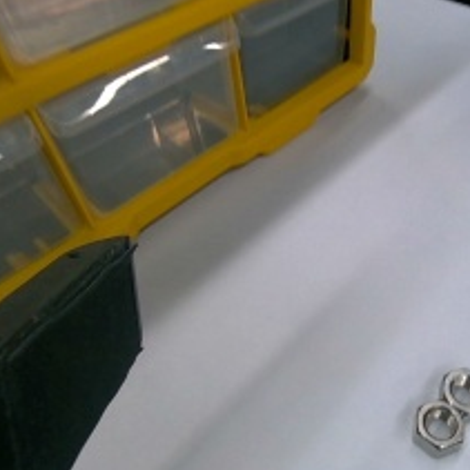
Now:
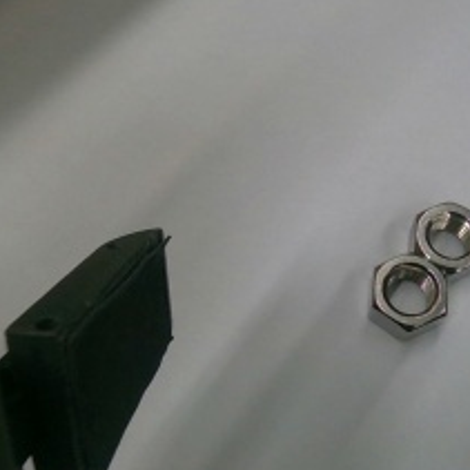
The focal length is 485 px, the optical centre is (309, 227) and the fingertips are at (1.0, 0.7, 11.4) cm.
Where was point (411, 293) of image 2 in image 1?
[441, 426]
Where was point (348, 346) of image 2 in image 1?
[399, 462]
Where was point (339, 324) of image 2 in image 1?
[393, 446]
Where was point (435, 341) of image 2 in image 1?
[457, 461]
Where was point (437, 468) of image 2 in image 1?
out of view
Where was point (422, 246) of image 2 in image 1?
[447, 395]
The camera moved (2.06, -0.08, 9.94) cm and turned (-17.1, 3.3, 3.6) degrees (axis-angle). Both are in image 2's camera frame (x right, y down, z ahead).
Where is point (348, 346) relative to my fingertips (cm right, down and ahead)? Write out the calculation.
Match in image 1: (399, 462)
Lens distortion: small
Without the rotation = (399, 462) rotated by (17.1, -3.3, -3.6) degrees = (372, 296)
Disparity in y = 296 - 346 = -50 px
Pixels from centre = 296 - 227 = 69 px
Depth = (focal length * move down - pixels from centre * move ahead) / disparity = (485 * (-0.08) - 69 * 9.94) / (-50) = (-38.8 - 685.86) / (-50) = -724.66 / (-50) = 14.5 cm
Right of the camera = (x - centre x) * depth / focal length = (348 - 309) * 14.5 / 485 = 1.2 cm
Down from the camera = (y - centre y) * depth / focal length = (346 - 227) * 14.5 / 485 = 3.6 cm
Offset = (right, down, depth) - fingertips = (1.2, 3.6, 14.5) - (1.0, 0.7, 11.4) = (0.2, 2.9, 3.1) cm
Would the fingertips close on that exact spot? no
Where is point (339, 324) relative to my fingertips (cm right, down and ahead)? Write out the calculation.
Match in image 1: (393, 446)
Lens distortion: small
Without the rotation = (393, 446) rotated by (17.1, -3.3, -3.6) degrees = (367, 283)
Disparity in y = 283 - 324 = -41 px
Pixels from centre = 283 - 227 = 56 px
Depth = (focal length * move down - pixels from centre * move ahead) / disparity = (485 * (-0.08) - 56 * 9.94) / (-41) = (-38.8 - 556.64) / (-41) = -595.44 / (-41) = 14.5 cm
Right of the camera = (x - centre x) * depth / focal length = (339 - 309) * 14.5 / 485 = 0.9 cm
Down from the camera = (y - centre y) * depth / focal length = (324 - 227) * 14.5 / 485 = 2.9 cm
Offset = (right, down, depth) - fingertips = (0.9, 2.9, 14.5) - (1.0, 0.7, 11.4) = (-0.1, 2.2, 3.1) cm
Would the fingertips close on that exact spot? no
